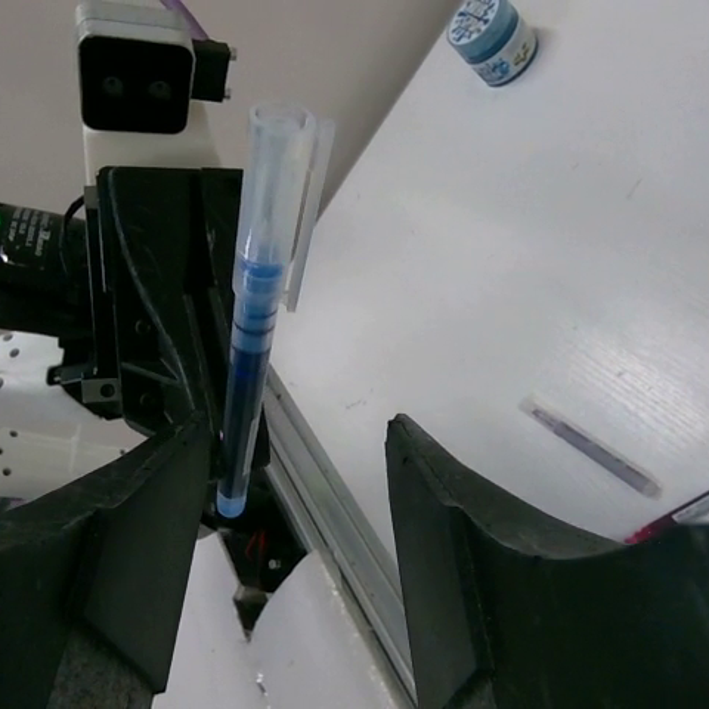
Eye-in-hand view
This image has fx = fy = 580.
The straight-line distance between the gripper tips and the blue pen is 7 cm.
